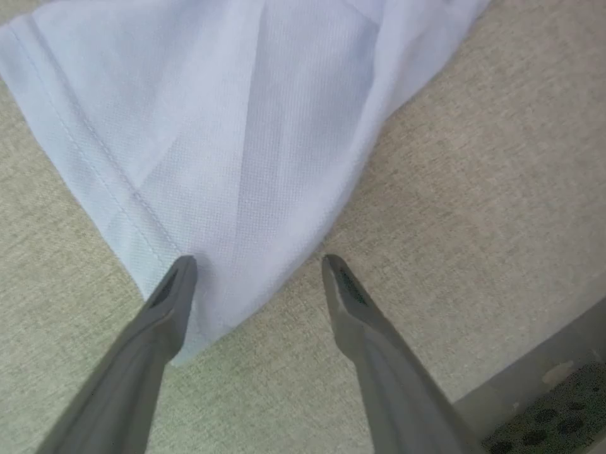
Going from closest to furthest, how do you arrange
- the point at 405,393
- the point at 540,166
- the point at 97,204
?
the point at 405,393 → the point at 97,204 → the point at 540,166

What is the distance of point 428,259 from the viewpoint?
0.398 ft

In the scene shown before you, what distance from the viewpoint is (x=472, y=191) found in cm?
12.5

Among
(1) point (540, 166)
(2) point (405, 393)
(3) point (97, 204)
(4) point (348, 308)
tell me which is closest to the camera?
(2) point (405, 393)

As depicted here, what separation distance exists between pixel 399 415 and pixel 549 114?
134 mm

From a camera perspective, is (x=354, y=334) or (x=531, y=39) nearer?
(x=354, y=334)

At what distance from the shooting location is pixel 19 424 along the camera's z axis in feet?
0.322

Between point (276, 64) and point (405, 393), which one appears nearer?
point (405, 393)

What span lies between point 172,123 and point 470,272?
126 mm

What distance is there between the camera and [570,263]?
129 mm

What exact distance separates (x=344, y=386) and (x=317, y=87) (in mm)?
112

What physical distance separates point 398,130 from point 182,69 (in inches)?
3.31

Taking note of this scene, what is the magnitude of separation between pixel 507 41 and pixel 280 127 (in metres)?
0.099

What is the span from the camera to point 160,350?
71 mm

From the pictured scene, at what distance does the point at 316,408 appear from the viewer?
0.114 meters

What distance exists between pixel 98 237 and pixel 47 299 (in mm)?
30

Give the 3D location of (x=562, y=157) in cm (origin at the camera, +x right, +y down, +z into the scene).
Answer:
(10.3, -2.7, 13.1)

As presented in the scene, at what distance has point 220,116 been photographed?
114 millimetres

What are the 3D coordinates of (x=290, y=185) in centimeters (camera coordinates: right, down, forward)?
(-0.5, -1.5, 11.4)

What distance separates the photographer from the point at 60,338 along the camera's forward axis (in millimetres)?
103

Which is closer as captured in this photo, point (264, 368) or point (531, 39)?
point (264, 368)

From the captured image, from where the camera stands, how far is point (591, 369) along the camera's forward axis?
12.3cm

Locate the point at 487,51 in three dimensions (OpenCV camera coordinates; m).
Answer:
(0.073, -0.070, 0.130)
